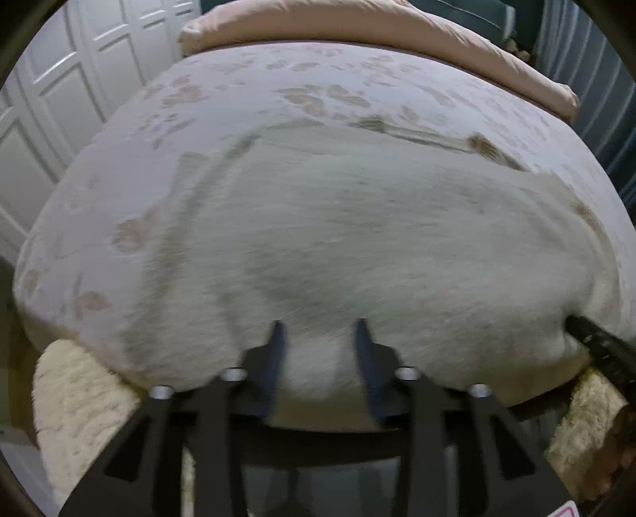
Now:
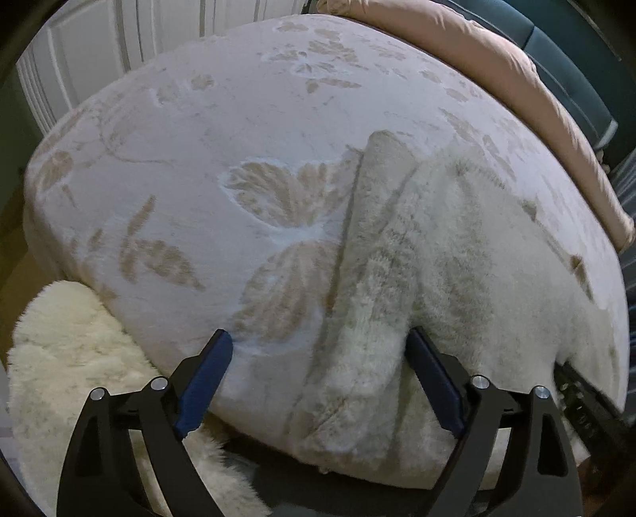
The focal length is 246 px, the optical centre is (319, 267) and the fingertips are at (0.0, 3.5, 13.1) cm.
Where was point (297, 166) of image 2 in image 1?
[143, 210]
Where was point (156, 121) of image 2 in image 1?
[73, 224]
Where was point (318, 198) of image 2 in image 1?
[154, 224]
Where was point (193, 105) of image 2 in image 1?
[89, 202]
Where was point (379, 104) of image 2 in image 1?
[211, 123]
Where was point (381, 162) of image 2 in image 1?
[179, 179]
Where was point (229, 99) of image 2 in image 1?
[106, 187]
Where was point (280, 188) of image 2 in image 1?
[135, 230]
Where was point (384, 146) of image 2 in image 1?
[179, 166]
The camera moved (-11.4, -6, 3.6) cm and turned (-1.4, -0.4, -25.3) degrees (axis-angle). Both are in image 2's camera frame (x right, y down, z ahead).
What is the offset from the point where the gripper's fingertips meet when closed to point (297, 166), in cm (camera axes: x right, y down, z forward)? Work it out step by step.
In image 1: (143, 210)
Lens distortion: too large to triangulate
Depth by eye ≈ 15.3 cm
Right of the camera ≈ -1.4 cm
Down from the camera ≈ -6.7 cm
Offset = (right, down, depth) - fingertips = (-1.4, -6.7, 15.3) - (0.0, 3.5, 13.1) = (-1.4, -10.2, 2.2) cm
Would the fingertips close on that exact spot? no
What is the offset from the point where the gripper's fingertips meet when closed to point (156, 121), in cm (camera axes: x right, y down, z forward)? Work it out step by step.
In image 1: (73, 224)
Lens distortion: too large to triangulate
Depth by eye ≈ 14.4 cm
Right of the camera ≈ -13.6 cm
Down from the camera ≈ -12.1 cm
Offset = (right, down, depth) - fingertips = (-13.6, -12.1, 14.4) - (0.0, 3.5, 13.1) = (-13.6, -15.6, 1.3) cm
Would the fingertips close on that exact spot? no
